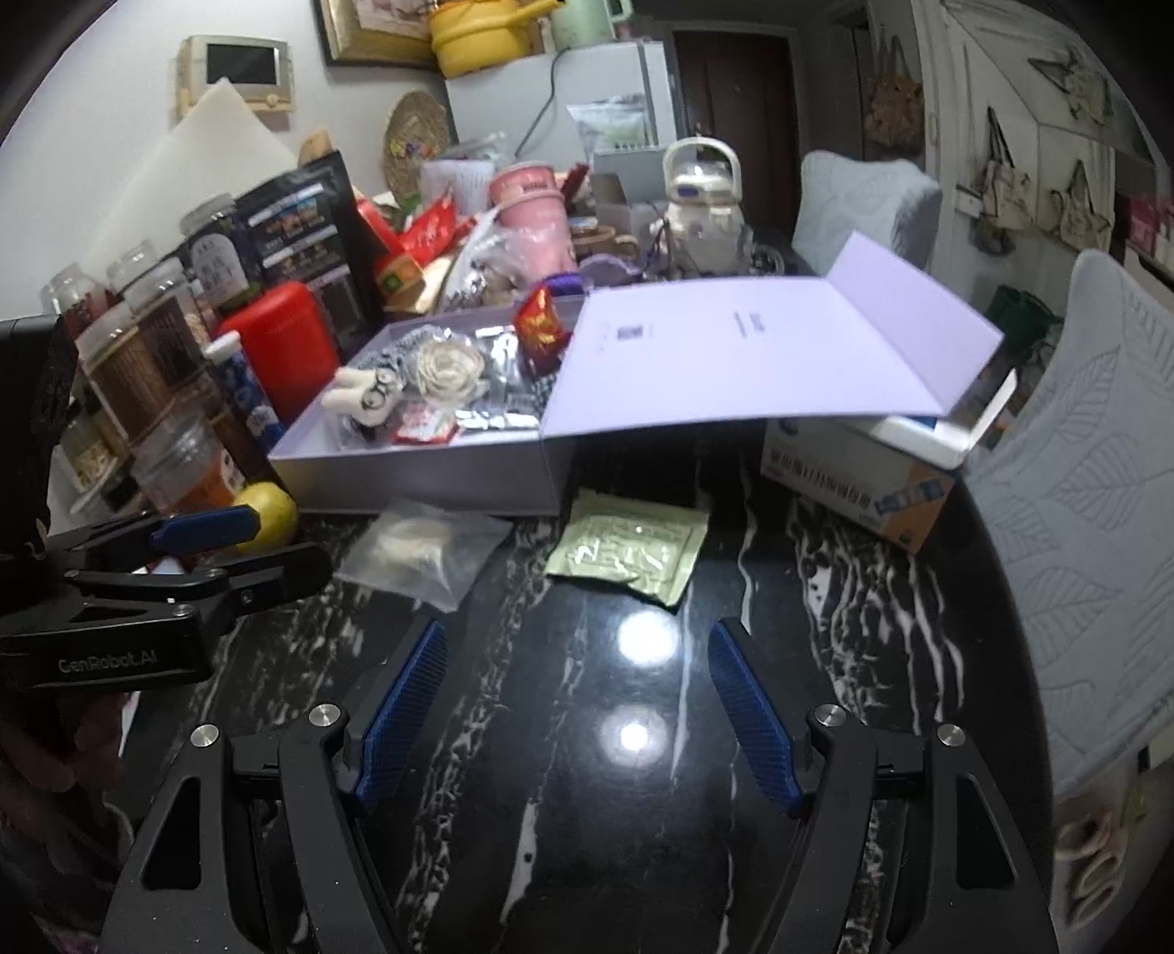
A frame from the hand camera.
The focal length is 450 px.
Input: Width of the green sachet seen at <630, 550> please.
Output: 79 mm
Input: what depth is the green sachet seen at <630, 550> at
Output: 241 mm
